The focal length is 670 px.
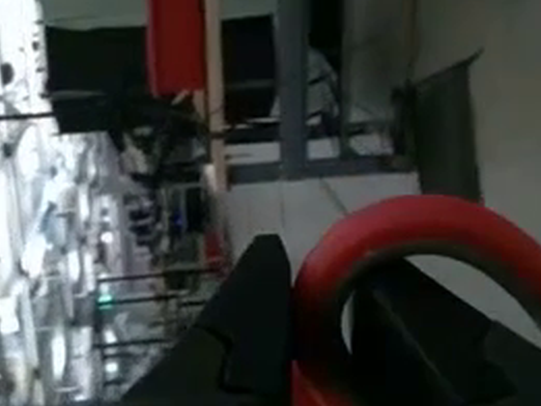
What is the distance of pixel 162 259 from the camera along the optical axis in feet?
13.736

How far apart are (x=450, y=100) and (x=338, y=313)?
2.218m

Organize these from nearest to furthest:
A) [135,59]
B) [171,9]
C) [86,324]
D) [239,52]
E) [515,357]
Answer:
1. [515,357]
2. [171,9]
3. [239,52]
4. [135,59]
5. [86,324]

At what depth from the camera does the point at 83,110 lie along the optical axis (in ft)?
9.214

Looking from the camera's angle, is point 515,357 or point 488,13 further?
point 488,13

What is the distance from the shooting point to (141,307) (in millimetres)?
4235

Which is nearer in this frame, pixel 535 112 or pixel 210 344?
pixel 210 344

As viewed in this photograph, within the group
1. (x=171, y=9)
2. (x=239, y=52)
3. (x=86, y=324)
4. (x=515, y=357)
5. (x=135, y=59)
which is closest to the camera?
(x=515, y=357)

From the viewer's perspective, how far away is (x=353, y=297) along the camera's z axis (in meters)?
0.095

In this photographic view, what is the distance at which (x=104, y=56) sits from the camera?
274.2 cm

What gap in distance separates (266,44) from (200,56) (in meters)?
0.391

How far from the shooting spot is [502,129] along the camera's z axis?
74.44 inches

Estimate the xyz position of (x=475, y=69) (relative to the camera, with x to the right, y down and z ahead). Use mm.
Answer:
(619, -406, 2013)

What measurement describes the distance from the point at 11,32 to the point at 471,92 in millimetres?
2089

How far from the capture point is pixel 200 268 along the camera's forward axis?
13.824ft

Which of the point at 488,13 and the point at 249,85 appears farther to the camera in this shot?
the point at 249,85

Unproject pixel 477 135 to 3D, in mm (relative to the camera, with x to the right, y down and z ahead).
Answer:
(624, -206, 2028)

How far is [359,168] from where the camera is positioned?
2.576 m

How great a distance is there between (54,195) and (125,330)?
949 mm

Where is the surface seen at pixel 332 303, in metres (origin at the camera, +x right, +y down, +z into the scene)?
(0.008, 0.013, 0.090)

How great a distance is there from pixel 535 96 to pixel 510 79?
0.133 m

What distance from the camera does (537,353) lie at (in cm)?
6.8

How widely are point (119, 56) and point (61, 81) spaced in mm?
279
